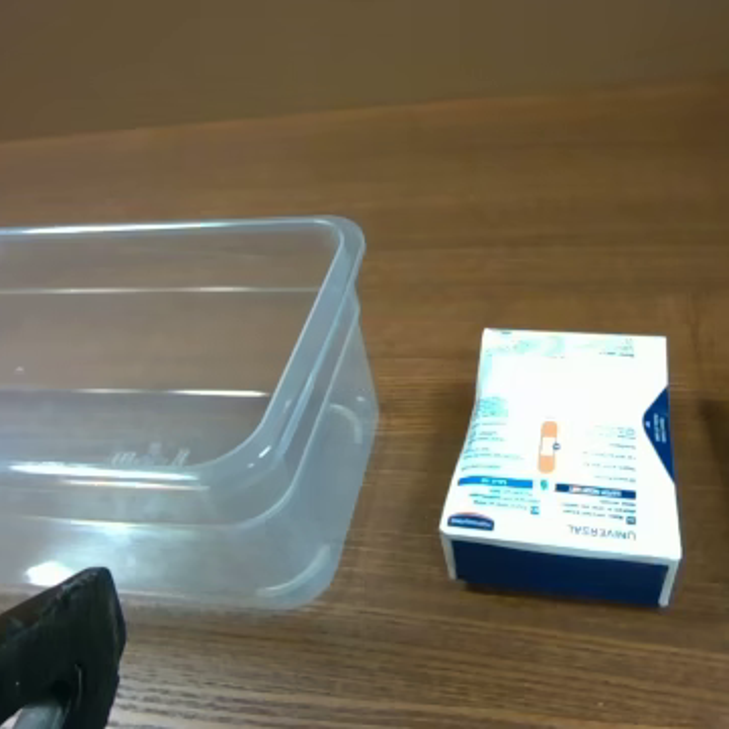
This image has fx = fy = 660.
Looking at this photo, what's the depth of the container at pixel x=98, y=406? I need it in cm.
about 34.9 cm
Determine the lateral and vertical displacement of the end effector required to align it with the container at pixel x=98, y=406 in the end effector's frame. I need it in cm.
left by 19.1 cm, down by 9.5 cm
